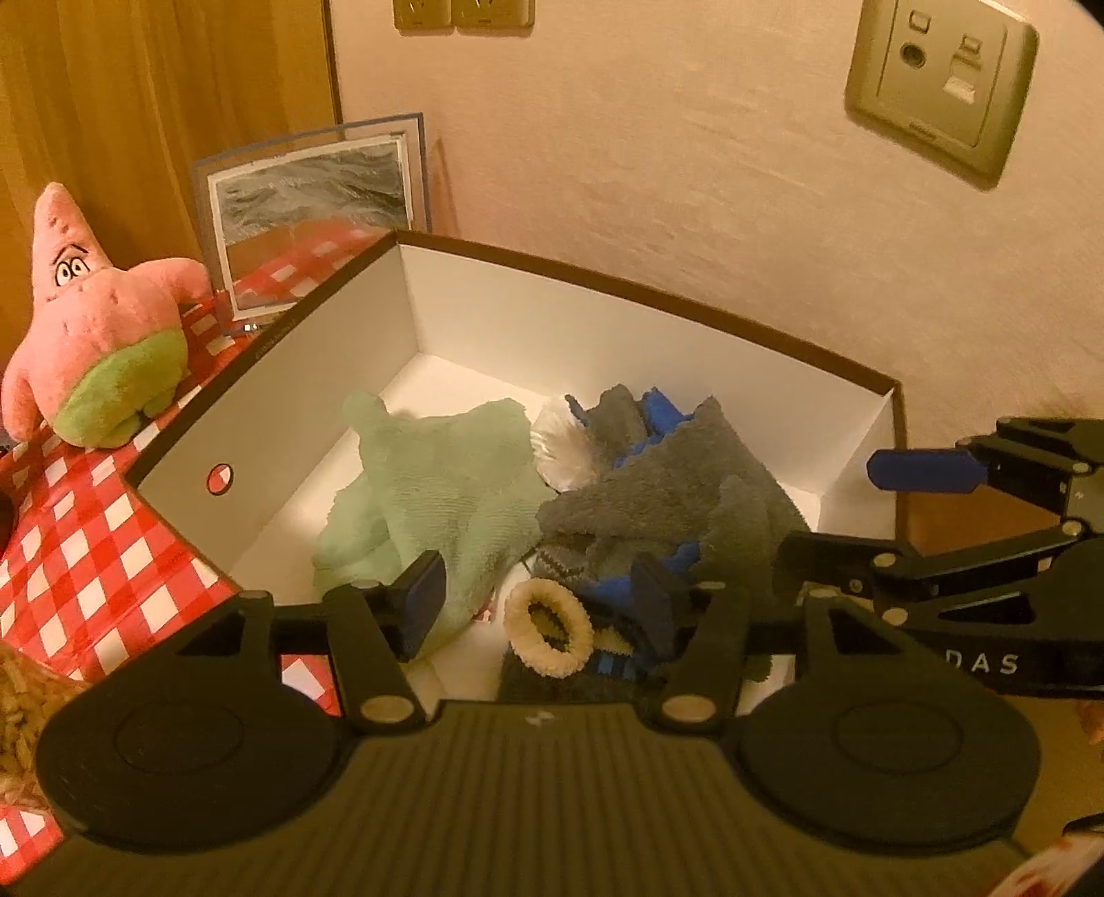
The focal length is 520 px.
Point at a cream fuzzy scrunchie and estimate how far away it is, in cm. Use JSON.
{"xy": [535, 652], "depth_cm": 23.0}
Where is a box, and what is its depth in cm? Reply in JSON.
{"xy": [439, 325], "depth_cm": 38.6}
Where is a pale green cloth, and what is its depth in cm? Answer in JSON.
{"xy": [457, 487], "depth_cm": 28.1}
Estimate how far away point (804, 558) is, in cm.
16.2
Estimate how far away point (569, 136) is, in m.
0.315
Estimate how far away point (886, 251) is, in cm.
21.0
